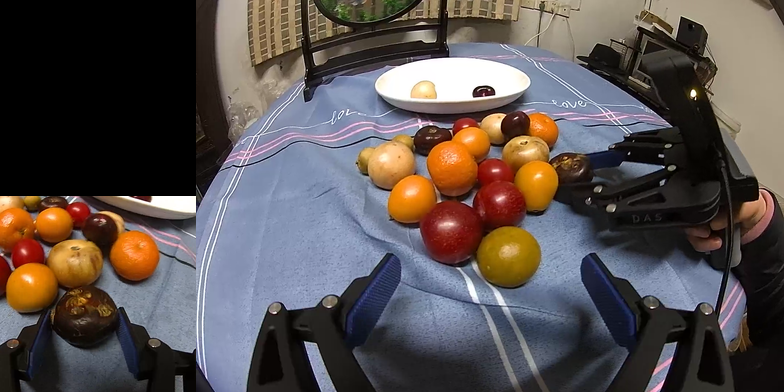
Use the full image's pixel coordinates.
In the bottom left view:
Question: What's the range from the camera to the dark brown mangosteen @ (84, 315)?
Answer: 10.0 centimeters

Question: Quick one: depth of point (13, 287)?
Answer: 10.5 centimeters

Question: Depth of the pale striped fruit @ (75, 263) from the viewer?
Answer: 11.7 centimeters

